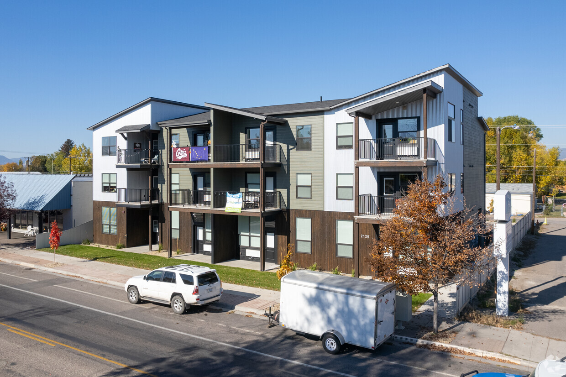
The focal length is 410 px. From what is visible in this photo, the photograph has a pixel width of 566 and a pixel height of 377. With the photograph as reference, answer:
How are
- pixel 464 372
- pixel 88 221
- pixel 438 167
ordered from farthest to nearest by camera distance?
1. pixel 88 221
2. pixel 438 167
3. pixel 464 372

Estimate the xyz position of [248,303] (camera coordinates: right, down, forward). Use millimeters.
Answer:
(-1488, 5043, 17969)

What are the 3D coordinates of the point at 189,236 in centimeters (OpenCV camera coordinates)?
(-673, 345, 2945)

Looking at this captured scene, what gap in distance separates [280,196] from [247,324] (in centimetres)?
1073

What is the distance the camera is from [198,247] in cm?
2927

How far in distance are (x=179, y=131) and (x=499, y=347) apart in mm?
23912

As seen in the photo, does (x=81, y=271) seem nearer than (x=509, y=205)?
No

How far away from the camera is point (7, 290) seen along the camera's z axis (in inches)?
811

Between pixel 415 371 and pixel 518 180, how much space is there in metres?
74.1

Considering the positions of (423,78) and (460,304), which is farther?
(423,78)

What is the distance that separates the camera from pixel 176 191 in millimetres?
29750

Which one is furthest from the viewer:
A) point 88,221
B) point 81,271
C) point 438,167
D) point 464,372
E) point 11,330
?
point 88,221

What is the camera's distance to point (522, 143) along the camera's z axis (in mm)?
73938

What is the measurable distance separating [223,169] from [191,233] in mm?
5682

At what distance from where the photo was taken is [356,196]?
69.3ft

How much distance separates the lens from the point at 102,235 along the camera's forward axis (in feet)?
111

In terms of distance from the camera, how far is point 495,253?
15.9 m

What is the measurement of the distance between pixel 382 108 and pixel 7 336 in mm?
18818

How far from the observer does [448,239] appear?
13578 millimetres

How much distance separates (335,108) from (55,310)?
16905 mm

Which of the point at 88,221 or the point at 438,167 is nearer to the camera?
the point at 438,167

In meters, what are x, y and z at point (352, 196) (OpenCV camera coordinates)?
(3.88, 0.47, 23.05)

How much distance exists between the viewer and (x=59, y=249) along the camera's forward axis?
31234mm
